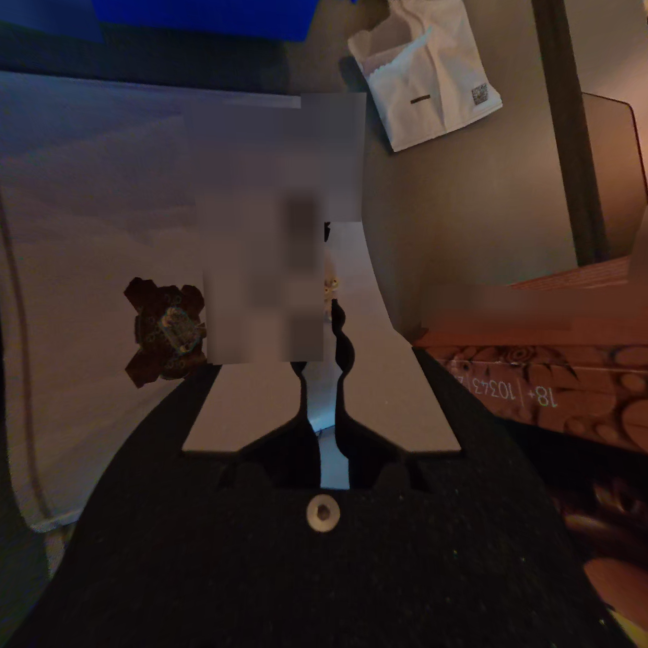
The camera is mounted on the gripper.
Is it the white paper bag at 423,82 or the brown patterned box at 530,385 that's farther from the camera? It would be the white paper bag.
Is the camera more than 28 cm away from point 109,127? No
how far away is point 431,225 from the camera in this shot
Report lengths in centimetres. About 19.0 cm from the camera.
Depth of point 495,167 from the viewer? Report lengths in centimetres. Its depth is about 21.5 cm.
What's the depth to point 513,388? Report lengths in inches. Roughly 4.2 in.
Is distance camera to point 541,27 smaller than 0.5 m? Yes
